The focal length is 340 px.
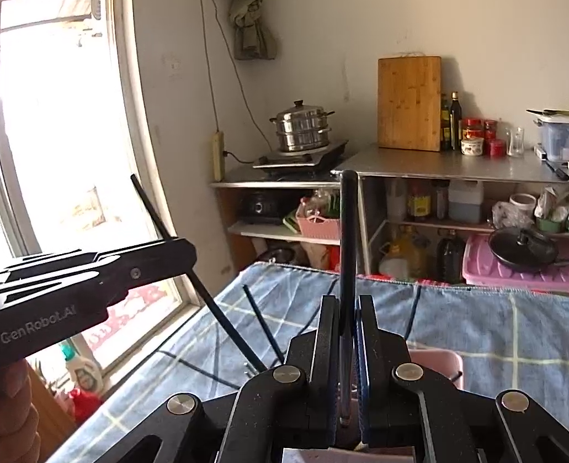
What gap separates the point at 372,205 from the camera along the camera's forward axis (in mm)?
1426

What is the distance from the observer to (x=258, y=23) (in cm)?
160.6

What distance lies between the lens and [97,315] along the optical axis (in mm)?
115

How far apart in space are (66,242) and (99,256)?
3990 mm

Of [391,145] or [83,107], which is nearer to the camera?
[391,145]

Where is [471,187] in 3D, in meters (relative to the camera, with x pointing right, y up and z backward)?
(0.804, 0.190, -1.309)

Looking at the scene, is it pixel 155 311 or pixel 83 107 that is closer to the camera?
pixel 155 311

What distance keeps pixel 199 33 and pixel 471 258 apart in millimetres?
1612

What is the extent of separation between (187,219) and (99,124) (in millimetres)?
2182

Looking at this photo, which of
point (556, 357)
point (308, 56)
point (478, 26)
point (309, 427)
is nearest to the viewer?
point (309, 427)

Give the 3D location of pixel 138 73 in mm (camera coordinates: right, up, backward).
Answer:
(-643, 646, -1230)

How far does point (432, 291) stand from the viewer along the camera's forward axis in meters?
0.543

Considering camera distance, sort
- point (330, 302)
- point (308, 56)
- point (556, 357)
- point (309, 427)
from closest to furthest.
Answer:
point (309, 427) < point (330, 302) < point (556, 357) < point (308, 56)

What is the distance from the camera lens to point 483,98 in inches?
48.63

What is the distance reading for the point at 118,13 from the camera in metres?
1.128

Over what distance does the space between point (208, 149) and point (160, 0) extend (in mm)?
767

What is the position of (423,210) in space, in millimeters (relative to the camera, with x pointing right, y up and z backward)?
(639, 95, -1483)

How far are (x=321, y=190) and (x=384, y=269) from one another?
0.474m

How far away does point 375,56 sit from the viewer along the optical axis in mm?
1431

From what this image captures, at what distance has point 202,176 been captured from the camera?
5.210 feet

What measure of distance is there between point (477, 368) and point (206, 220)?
145.1cm

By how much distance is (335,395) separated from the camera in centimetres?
7.6

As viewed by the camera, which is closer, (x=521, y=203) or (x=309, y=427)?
(x=309, y=427)
